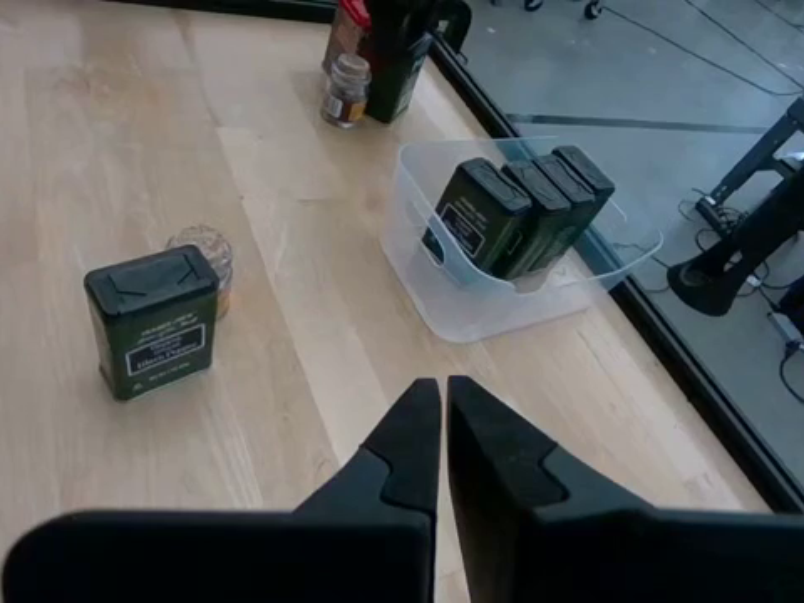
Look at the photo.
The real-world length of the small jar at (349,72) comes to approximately 0.066 meters.
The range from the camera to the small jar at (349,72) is 0.505 meters.
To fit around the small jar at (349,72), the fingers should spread 0.038 meters.
